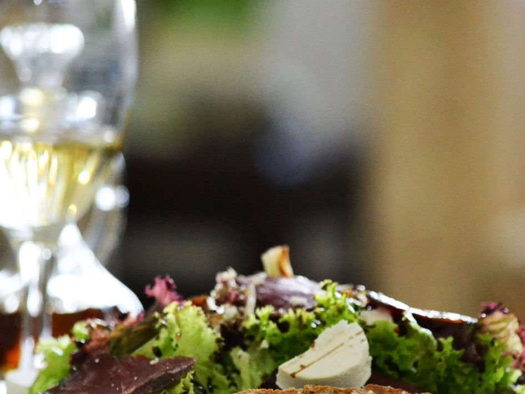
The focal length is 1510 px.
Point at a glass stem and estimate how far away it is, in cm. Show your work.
Position in the image: (34, 298)
Edges: (30, 369), (36, 242)
Span in pixels = √((36 - 30)² + (369 - 242)²) = 127 px
True span ≈ 7.0 cm
Depth = focal length · true span / span in pixels = 1510 · 7.0 / 127 = 83.2 cm
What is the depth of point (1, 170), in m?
0.83
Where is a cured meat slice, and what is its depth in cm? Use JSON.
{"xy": [96, 391], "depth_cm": 57.6}
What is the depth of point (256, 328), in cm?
66.4
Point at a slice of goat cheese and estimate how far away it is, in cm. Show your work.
Position in the image: (330, 360)
Edges: (276, 381), (367, 345)
Span in pixels = √((367 - 276)² + (381 - 345)²) = 98 px
True span ≈ 3.7 cm
Depth = focal length · true span / span in pixels = 1510 · 3.7 / 98 = 57.0 cm
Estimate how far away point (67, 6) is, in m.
0.84
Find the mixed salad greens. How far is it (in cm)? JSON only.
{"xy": [287, 327], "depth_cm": 66.6}
